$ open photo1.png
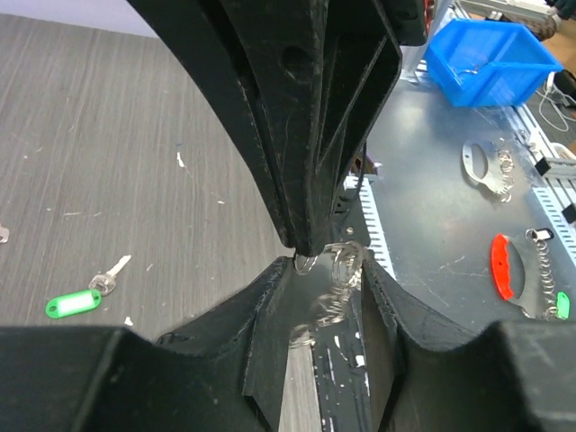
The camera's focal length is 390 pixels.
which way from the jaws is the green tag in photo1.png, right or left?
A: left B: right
A

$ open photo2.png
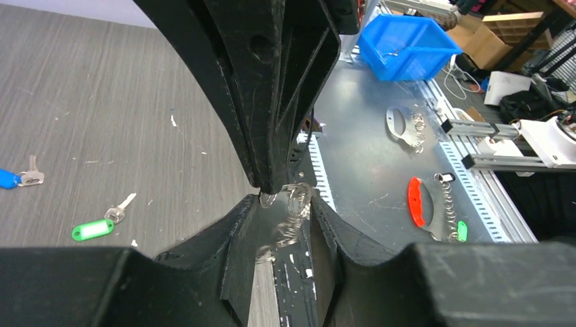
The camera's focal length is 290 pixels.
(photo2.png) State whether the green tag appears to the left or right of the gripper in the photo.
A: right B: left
B

